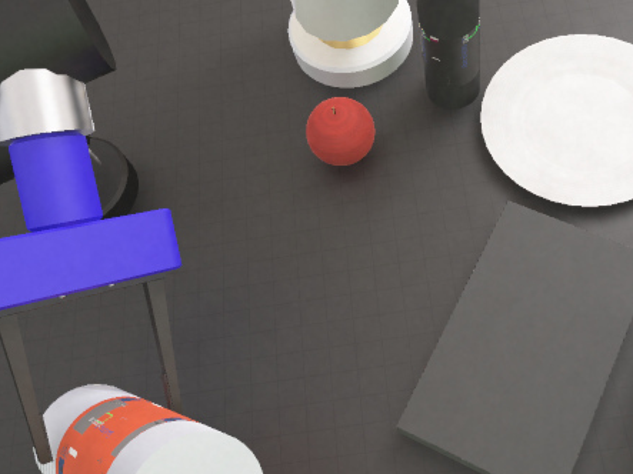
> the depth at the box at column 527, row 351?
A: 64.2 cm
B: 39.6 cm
A
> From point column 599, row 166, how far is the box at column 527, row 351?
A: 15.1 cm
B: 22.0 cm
B
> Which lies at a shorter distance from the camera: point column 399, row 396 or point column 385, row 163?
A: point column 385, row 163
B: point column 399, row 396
B
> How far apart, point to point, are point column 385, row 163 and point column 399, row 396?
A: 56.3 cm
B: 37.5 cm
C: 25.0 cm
C
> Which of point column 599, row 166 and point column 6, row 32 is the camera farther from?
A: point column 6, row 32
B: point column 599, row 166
B
